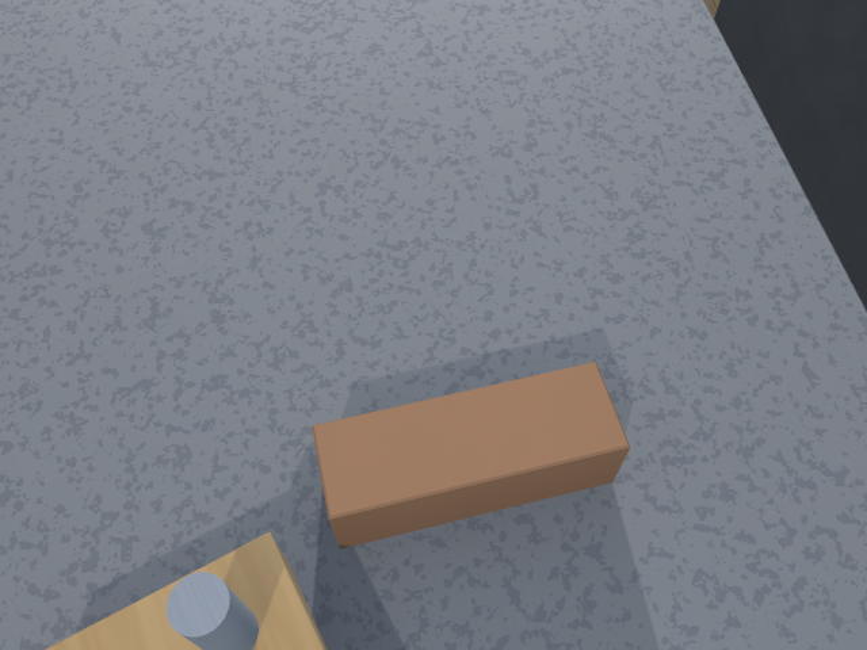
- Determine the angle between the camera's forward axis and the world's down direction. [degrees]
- roughly 31 deg
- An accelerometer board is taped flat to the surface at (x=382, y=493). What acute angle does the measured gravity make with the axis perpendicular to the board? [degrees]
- roughly 0 deg
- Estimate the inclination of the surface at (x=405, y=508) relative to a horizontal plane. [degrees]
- roughly 90 deg
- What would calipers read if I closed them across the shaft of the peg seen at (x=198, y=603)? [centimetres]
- roughly 1.6 centimetres
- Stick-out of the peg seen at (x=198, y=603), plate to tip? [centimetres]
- roughly 3.8 centimetres
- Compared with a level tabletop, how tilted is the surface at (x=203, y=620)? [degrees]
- roughly 0 deg
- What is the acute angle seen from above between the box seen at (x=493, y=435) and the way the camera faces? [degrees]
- roughly 77 deg
